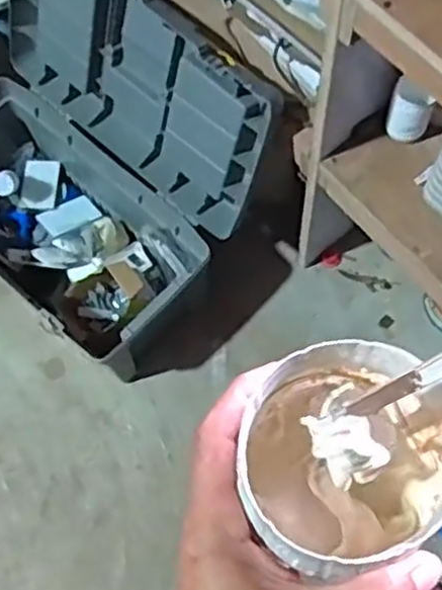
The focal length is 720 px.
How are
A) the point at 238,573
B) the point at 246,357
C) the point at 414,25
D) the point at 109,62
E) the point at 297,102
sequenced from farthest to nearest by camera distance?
the point at 246,357 > the point at 109,62 > the point at 297,102 > the point at 414,25 > the point at 238,573

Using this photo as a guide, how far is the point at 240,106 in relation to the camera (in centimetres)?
113.4

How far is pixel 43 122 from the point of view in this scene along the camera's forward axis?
1451 millimetres

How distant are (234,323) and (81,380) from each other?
33.6cm

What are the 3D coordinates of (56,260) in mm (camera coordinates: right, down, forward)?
(-334, -69, 1451)

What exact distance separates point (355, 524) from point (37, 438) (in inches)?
46.80

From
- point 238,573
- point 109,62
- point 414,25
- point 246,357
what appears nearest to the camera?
point 238,573

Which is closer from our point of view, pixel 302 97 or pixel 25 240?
pixel 302 97

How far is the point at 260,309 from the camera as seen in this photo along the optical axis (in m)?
1.49

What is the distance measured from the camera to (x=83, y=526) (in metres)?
1.35

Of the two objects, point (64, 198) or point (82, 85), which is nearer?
point (82, 85)

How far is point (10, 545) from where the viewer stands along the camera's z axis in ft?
4.34

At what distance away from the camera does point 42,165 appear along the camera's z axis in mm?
1538

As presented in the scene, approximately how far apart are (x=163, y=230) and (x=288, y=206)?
0.28 m

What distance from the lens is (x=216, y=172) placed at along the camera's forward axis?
1.24 metres

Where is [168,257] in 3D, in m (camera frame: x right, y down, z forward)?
(-0.100, -0.070, 1.364)

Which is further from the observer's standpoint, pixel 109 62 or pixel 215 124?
pixel 109 62

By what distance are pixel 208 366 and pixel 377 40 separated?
789mm

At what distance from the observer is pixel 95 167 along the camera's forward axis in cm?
142.8

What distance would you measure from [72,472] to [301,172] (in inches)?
27.85

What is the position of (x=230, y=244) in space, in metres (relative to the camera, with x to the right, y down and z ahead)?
(0.018, -0.104, 1.500)

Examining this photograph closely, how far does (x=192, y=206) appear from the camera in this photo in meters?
1.30

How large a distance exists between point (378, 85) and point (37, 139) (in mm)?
776
